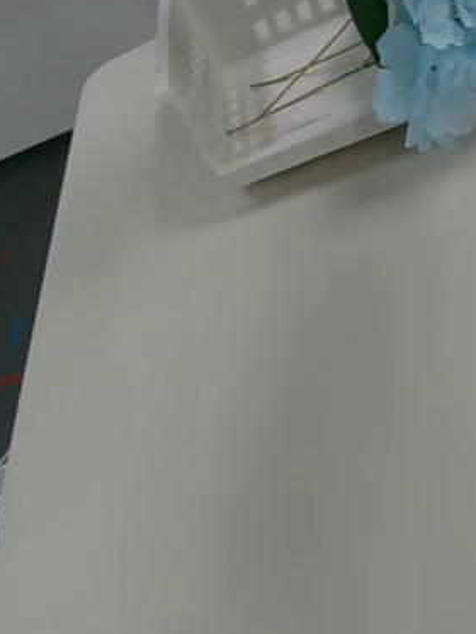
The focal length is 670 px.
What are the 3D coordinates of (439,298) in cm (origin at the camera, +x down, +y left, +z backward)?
(-1.3, -14.3, -47.6)

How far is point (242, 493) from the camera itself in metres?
0.437

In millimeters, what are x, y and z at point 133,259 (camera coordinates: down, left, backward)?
(-55, 102, -666)

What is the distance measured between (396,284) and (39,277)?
1.859m

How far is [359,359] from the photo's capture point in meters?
0.470

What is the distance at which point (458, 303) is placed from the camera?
0.466 m

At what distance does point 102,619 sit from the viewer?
41.9 centimetres

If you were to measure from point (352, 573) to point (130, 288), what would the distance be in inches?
14.17

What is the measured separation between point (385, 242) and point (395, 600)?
0.285 meters

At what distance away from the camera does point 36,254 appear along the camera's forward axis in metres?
2.296

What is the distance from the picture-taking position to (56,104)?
2.691 m

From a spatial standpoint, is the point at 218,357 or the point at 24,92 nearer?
the point at 218,357

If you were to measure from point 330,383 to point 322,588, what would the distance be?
0.146 metres

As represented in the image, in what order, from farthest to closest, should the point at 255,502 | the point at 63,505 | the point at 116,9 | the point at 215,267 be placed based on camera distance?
the point at 116,9 → the point at 215,267 → the point at 63,505 → the point at 255,502

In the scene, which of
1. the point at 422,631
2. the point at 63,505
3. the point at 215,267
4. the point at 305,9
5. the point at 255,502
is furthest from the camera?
the point at 305,9

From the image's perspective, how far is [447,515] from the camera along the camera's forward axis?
370mm

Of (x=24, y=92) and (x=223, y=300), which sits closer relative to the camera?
(x=223, y=300)

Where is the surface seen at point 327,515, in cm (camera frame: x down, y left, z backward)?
(12.3, -5.5, -40.1)

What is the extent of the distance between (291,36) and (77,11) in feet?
6.220

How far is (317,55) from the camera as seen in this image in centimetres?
74.3

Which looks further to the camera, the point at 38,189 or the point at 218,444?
the point at 38,189

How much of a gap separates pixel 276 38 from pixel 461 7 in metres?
0.317

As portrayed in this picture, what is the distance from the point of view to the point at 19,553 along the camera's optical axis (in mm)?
486
